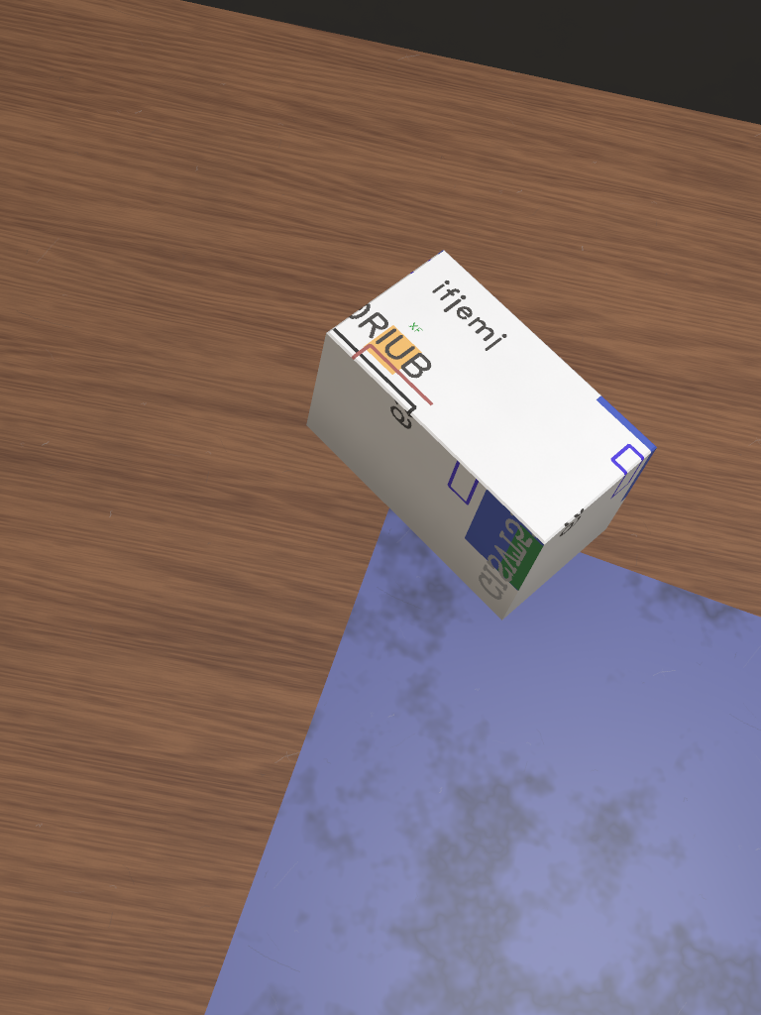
Q: Give your best guess for how wide the box is. Round it.
A: ~4 inches
Q: What does the box measure lengthwise? Round it.
A: ~5 inches
Q: For this image, determine the depth of the box. Round it.
A: ~23 inches
